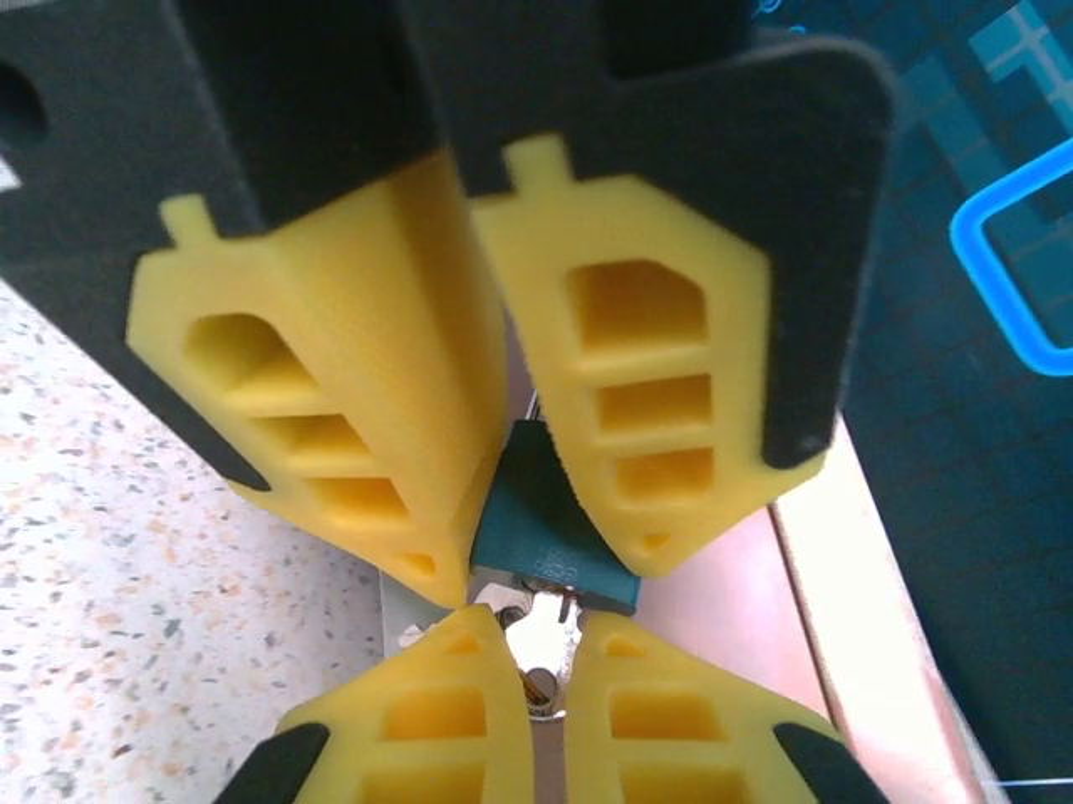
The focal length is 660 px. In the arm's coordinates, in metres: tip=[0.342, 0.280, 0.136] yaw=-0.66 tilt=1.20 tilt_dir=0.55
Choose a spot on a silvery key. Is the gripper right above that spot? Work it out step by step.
Silvery key: at (540, 639)
Going straight down, the gripper lands at: (232, 744)
Offset right in the picture ≈ -0.008 m (measured parallel to the ground, though from here the point appears right of the landing spot)
Offset up in the picture ≈ -0.001 m
Picture right, in the arm's axes = (cos(yaw), sin(yaw)) = (cos(-0.66), sin(-0.66)) = (0.790, -0.613)
Picture up, in the arm's axes = (-sin(yaw), cos(yaw)) = (0.613, 0.790)
Move = offset right × picture right + offset up × picture up = -0.008 × (0.790, -0.613) + (-0.001) × (0.613, 0.790) = (-0.007, 0.004) m
New position = tip + move = (0.342, 0.280) + (-0.007, 0.004) = (0.335, 0.284) m
Distance to move = √((-0.007)² + 0.004²) = 0.008 m
Lined up (within 0.02 m)? 0.008 < 0.02, so yes
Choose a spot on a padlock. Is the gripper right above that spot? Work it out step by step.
Padlock: at (545, 518)
Going straight down, the gripper lands at: (232, 744)
Offset right in the picture ≈ -0.010 m (measured parallel to the ground, though from here the point appears right of the landing spot)
Offset up in the picture ≈ 0.014 m
Picture right, in the arm's axes = (cos(yaw), sin(yaw)) = (cos(-0.66), sin(-0.66)) = (0.790, -0.613)
Picture up, in the arm's axes = (-sin(yaw), cos(yaw)) = (0.613, 0.790)
Move = offset right × picture right + offset up × picture up = -0.010 × (0.790, -0.613) + 0.014 × (0.613, 0.790) = (0.001, 0.017) m
New position = tip + move = (0.342, 0.280) + (0.001, 0.017) = (0.343, 0.297) m
Distance to move = √(0.001² + 0.017²) = 0.017 m
Lined up (within 0.02 m)? 0.017 < 0.02, so yes
